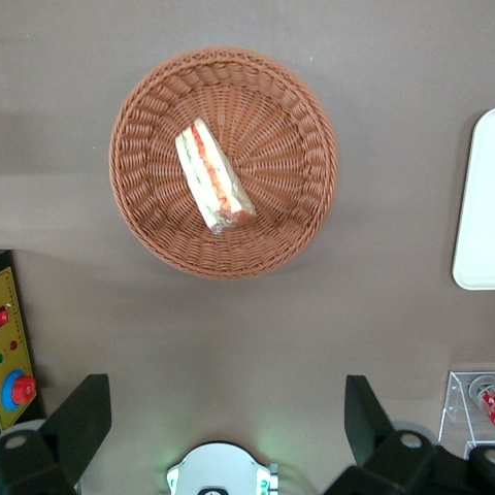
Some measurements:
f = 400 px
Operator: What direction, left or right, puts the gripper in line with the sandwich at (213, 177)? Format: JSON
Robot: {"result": "left"}
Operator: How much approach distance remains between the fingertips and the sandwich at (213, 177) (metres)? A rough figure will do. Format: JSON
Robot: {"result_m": 0.33}
